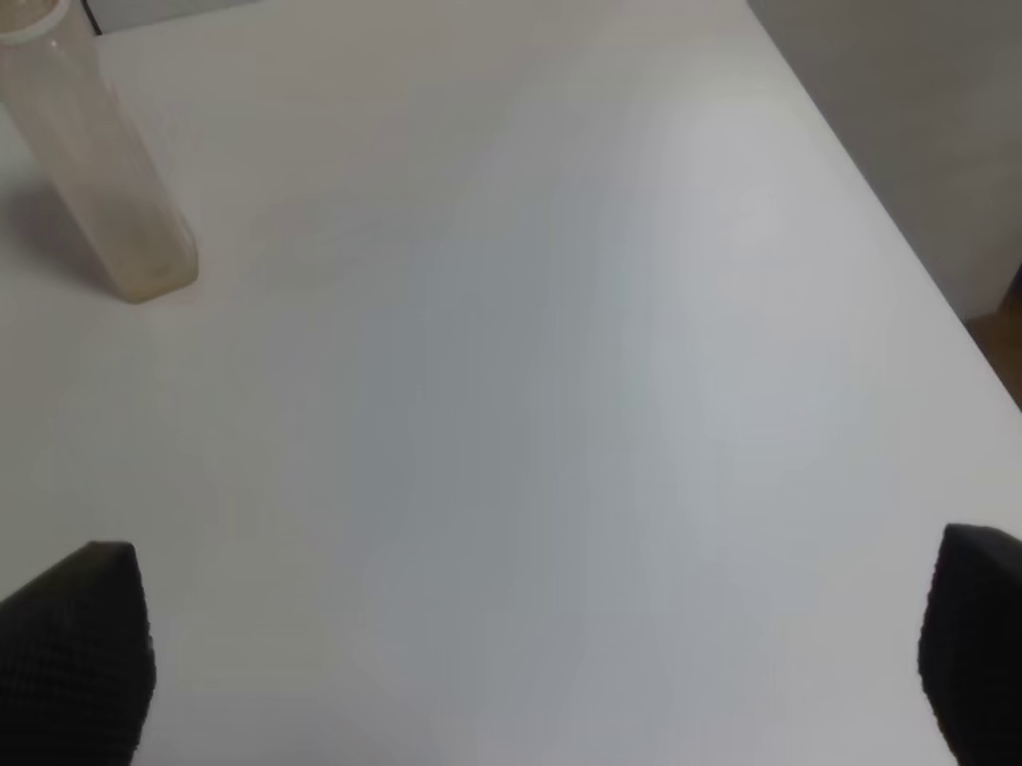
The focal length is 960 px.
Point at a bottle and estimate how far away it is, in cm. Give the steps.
Location: (99, 168)
Opposite edges: (43, 166), (133, 124)
Size in pixels = √((133 - 43)² + (166 - 124)²) = 99 px
Actual size ≈ 4.3 cm
Depth = focal length · actual size / size in pixels = 960 · 4.3 / 99 = 41.7 cm
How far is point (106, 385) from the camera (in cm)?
44.9
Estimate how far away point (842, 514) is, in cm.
37.5
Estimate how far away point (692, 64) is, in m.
0.566
